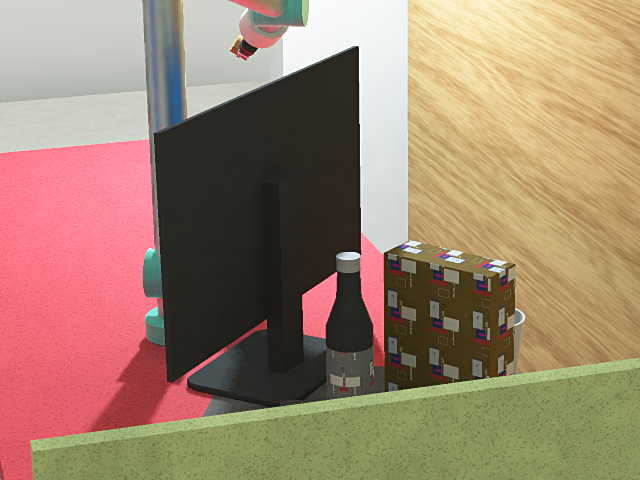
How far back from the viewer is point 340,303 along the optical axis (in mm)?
2023

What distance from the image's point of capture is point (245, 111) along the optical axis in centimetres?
208.9

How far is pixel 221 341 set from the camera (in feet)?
6.945

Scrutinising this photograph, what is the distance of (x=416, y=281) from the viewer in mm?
2093

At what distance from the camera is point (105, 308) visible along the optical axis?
8.202ft

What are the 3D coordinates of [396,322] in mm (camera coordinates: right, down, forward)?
(99, 107, 2132)

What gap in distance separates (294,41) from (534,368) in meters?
1.022

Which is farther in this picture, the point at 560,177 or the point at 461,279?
the point at 560,177

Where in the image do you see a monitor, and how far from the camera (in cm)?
(258, 229), 216.2 cm

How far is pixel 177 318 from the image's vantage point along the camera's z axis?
6.606ft

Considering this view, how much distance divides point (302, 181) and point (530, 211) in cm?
79.0

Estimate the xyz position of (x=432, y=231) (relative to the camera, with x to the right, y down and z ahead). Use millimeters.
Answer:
(238, -18, 3479)

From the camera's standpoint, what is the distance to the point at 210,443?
1298 mm

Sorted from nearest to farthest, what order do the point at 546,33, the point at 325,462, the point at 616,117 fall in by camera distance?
the point at 325,462 → the point at 616,117 → the point at 546,33

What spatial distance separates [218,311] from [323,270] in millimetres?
286

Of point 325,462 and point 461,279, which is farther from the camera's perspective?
point 461,279

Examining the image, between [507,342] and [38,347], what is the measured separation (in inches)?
27.52

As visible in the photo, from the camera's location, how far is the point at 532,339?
9.811 feet
